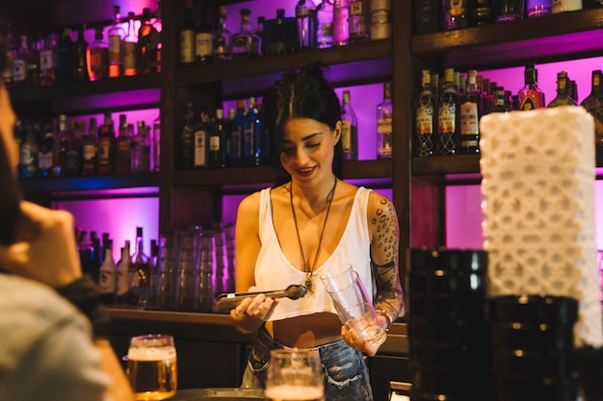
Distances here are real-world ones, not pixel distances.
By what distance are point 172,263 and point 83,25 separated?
1528 mm

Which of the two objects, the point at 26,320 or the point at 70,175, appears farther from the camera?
the point at 70,175

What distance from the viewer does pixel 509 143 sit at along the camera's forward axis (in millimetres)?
833

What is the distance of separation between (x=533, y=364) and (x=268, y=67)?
2.21 m

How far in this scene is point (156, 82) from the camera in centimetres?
309

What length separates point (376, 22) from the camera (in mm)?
2617

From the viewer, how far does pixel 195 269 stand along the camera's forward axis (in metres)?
2.95

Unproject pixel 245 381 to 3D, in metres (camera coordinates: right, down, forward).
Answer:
(-0.16, 0.53, 1.92)

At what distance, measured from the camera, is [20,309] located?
20.6 inches

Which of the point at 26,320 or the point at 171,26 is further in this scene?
the point at 171,26

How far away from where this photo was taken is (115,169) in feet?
10.8

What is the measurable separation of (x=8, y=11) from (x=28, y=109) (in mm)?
529

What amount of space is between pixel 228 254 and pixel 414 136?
969 millimetres

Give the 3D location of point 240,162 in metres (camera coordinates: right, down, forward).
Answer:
(-0.27, -0.17, 2.92)

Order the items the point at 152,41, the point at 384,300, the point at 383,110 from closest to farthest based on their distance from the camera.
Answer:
the point at 384,300 < the point at 383,110 < the point at 152,41

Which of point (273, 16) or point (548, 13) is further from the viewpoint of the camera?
point (273, 16)

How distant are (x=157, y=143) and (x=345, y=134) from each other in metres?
1.03

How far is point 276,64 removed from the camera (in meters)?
2.77

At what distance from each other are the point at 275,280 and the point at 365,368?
363mm

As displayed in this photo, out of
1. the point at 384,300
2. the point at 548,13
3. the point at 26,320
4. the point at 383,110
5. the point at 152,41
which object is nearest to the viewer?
the point at 26,320

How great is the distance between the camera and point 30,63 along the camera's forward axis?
3525 mm

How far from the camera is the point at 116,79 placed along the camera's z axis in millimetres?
3189

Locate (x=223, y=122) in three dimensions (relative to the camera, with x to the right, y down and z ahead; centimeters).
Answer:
(-35, -35, 298)
